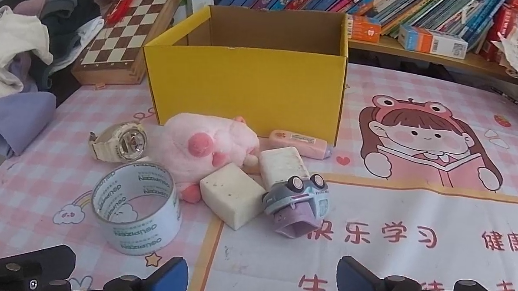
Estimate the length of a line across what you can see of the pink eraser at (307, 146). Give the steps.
Physical size ≈ 7.4 cm
Endpoints: (268, 137), (329, 152)
Size in the image = √((329 − 268)² + (152 − 137)²) = 63 px
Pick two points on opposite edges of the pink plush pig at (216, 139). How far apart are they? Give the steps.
Physical size ≈ 9.4 cm
Endpoints: (167, 170), (244, 122)
Size in the image = √((244 − 167)² + (170 − 122)²) = 91 px
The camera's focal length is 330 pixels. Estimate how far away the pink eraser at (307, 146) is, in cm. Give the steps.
Distance from the camera = focal length × physical size / size in the image = 330 × 7.4 / 63 = 38.8 cm
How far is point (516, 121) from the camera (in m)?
0.463
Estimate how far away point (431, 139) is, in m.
0.410
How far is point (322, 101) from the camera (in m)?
0.352
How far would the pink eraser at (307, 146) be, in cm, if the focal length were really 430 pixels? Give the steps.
Distance from the camera = focal length × physical size / size in the image = 430 × 7.4 / 63 = 50.5 cm
